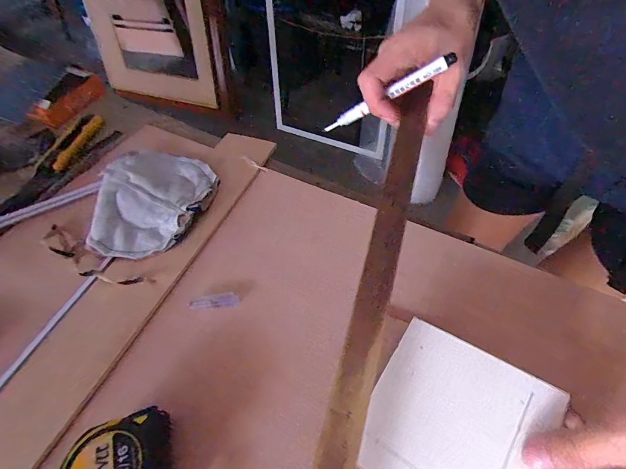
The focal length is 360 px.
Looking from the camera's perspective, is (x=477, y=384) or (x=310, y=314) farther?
(x=310, y=314)

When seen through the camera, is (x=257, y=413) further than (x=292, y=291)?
No

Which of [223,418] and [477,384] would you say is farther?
[223,418]

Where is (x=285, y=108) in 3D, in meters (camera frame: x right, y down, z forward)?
(-0.112, -0.529, 1.515)

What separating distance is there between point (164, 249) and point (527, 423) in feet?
1.143

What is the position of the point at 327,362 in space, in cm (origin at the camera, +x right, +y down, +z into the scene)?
(1.3, 11.0, 30.9)

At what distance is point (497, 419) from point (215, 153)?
16.09 inches

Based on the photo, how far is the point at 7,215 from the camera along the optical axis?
430 mm

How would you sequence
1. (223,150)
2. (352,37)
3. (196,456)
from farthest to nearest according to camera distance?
(352,37) → (223,150) → (196,456)

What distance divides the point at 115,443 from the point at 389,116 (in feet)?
1.073

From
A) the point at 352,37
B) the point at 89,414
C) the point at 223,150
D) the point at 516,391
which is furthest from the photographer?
the point at 352,37

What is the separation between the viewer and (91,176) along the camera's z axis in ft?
1.503

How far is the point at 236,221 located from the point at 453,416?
281 mm

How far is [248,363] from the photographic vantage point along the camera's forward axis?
0.309 m

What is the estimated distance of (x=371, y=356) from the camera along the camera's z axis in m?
0.242

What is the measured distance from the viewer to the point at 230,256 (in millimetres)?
378

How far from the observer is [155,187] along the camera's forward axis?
419 mm

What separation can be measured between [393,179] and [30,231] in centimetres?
43.3

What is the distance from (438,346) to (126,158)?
41.6 cm

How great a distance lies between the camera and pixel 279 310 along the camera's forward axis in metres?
0.341

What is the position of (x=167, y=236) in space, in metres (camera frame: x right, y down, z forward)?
(-0.153, 0.002, 0.385)

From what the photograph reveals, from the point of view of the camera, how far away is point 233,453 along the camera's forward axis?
0.274 m

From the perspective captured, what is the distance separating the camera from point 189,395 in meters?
0.287
